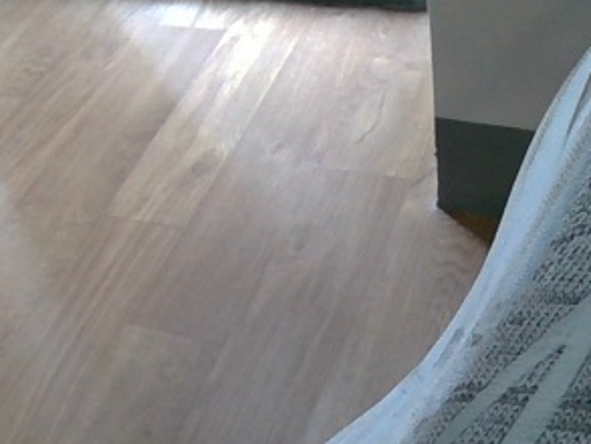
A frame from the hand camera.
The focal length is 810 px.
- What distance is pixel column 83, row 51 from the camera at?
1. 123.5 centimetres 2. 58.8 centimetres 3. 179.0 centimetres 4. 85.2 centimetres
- 1
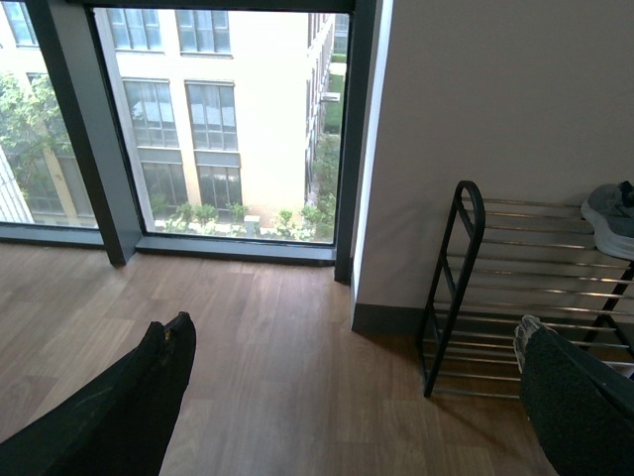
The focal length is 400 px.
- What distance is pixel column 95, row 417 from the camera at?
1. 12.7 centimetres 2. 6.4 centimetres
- 2
